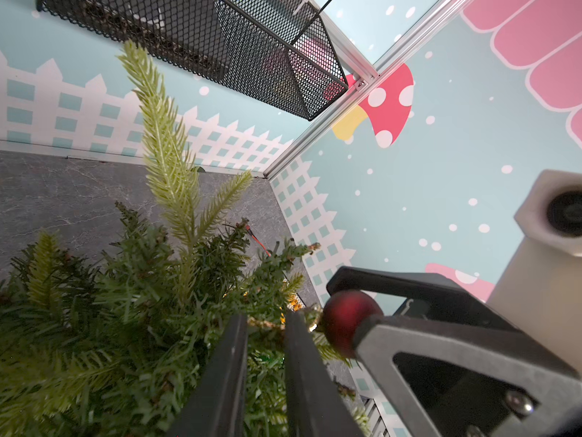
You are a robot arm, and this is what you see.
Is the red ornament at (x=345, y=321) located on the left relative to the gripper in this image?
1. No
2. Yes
1
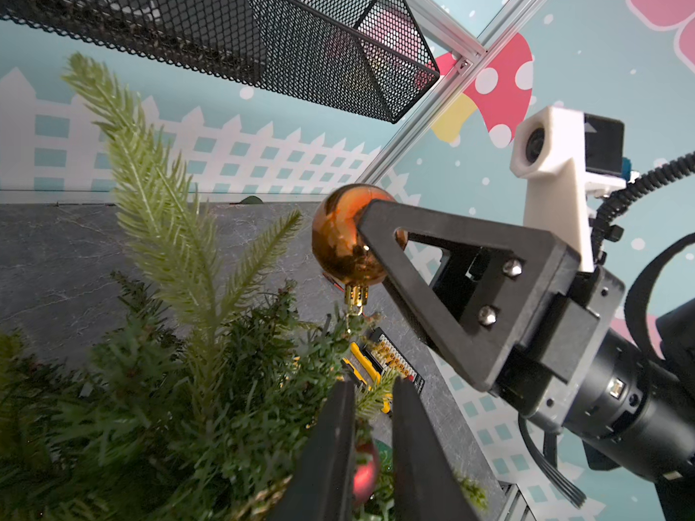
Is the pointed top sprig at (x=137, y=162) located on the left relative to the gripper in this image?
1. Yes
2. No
1
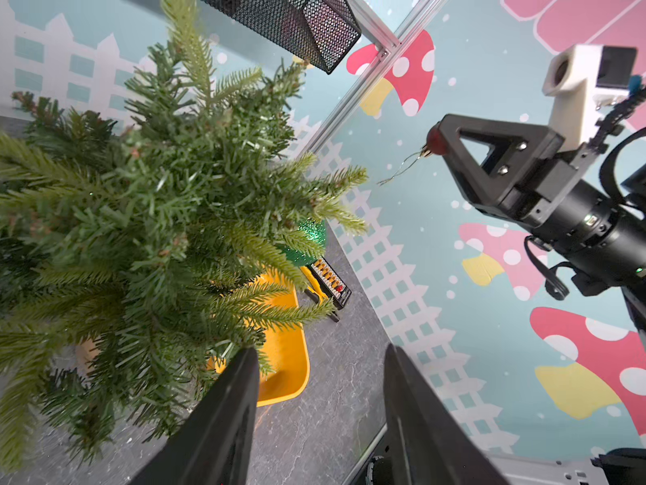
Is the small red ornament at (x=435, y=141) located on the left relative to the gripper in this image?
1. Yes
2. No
2
